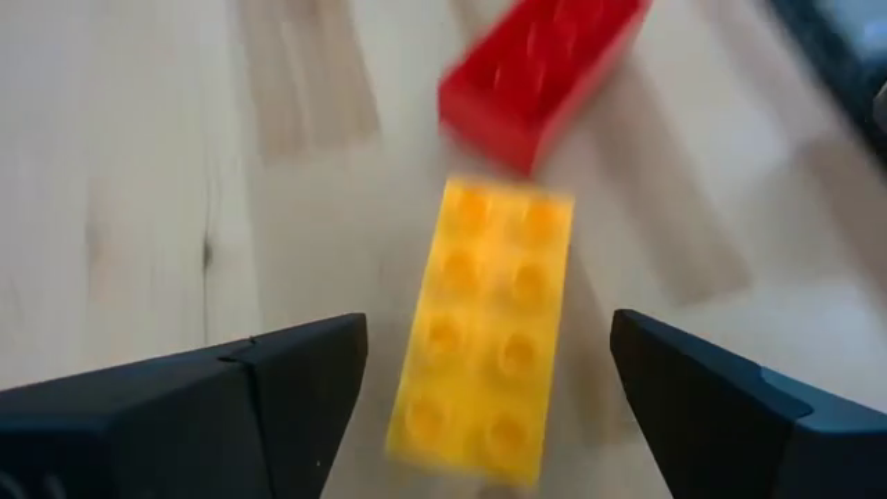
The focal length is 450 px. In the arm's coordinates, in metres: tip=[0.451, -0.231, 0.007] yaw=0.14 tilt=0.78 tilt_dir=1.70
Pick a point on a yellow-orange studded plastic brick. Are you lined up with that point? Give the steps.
Yellow-orange studded plastic brick: pixel (478, 365)
Going straight down, the gripper lands at: (489, 332)
Offset right in the image ≈ -0.005 m
Offset up in the image ≈ -0.010 m
Image right, in the arm's axes = (cos(yaw), sin(yaw)) = (cos(0.14), sin(0.14)) = (0.990, 0.140)
Image up, in the arm's axes = (-sin(yaw), cos(yaw)) = (-0.140, 0.990)
Move = offset right · image right + offset up · image up = -0.005 · (0.990, 0.140) + (-0.010) · (-0.140, 0.990) = (-0.004, -0.011) m
Goal = tip + move = (0.451, -0.231) + (-0.004, -0.011) = (0.447, -0.242) m
Distance to move = √((-0.004)² + (-0.011)²) = 0.012 m
Lined up (within 0.02 m)? 0.012 < 0.02, so yes
